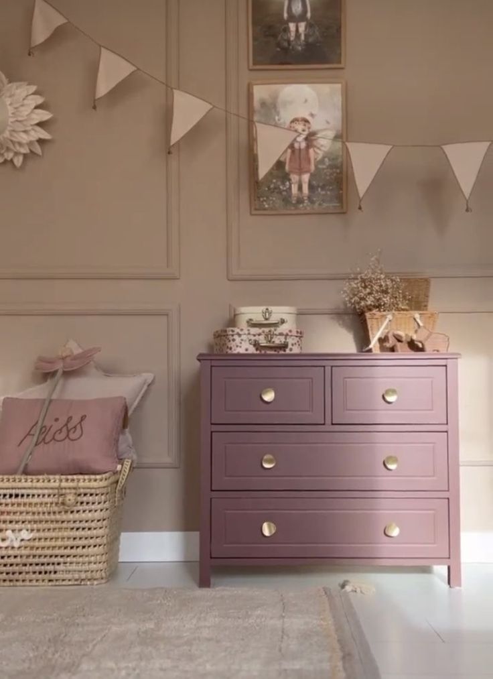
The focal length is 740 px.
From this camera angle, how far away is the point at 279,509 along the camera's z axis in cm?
260

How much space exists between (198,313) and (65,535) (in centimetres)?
106

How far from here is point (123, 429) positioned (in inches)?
115

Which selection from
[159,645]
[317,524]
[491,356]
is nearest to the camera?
[159,645]

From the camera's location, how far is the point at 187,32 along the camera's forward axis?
10.5ft

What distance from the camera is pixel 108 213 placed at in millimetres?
3174

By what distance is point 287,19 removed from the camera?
3.18 metres

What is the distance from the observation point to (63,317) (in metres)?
3.16

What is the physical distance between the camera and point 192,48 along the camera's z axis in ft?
10.5

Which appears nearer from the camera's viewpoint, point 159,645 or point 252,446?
point 159,645

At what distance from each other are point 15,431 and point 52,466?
0.69 ft

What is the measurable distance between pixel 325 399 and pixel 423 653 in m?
0.95

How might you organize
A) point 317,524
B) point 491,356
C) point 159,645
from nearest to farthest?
point 159,645 < point 317,524 < point 491,356

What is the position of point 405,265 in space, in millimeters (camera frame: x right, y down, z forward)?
(675, -313, 3131)

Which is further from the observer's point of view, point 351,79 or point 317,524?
point 351,79

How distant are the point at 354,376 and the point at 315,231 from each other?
0.79 meters

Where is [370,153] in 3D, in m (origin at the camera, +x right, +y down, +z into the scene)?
(0.50, -0.75, 3.00)

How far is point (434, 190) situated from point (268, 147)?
0.75 metres

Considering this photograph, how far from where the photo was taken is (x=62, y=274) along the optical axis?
124 inches

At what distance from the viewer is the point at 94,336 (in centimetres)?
315

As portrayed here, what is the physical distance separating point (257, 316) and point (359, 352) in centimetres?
42

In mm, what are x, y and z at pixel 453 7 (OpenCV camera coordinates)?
(887, -1427, 3170)
